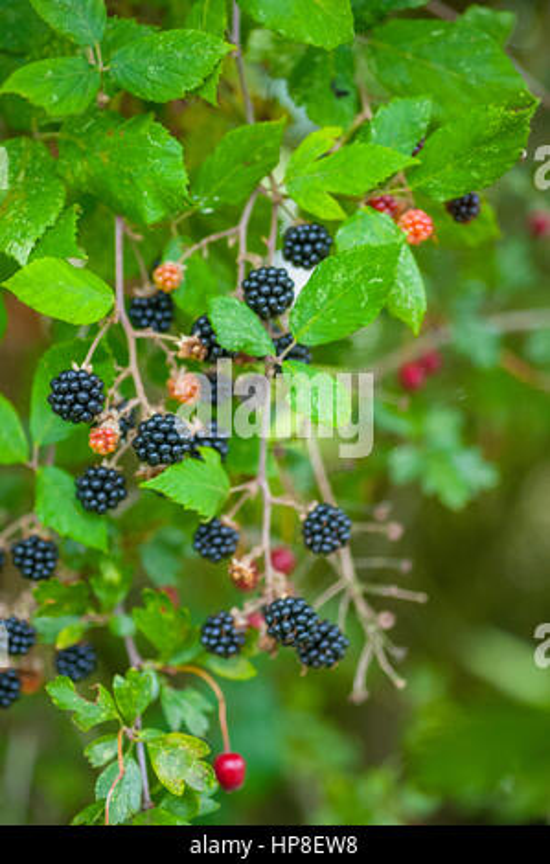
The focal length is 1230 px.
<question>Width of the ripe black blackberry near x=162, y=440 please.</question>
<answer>1.8 cm</answer>
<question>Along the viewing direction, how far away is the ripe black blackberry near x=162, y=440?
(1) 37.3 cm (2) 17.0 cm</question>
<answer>1</answer>
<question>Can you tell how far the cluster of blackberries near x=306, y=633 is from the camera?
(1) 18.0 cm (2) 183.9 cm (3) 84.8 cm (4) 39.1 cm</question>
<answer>4</answer>
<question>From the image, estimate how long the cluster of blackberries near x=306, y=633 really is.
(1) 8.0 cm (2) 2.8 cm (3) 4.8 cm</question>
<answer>2</answer>
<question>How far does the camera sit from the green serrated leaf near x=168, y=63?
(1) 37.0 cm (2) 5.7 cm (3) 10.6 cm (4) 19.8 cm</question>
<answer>1</answer>
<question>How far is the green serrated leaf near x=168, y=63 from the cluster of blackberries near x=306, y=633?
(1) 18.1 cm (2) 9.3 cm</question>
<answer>1</answer>
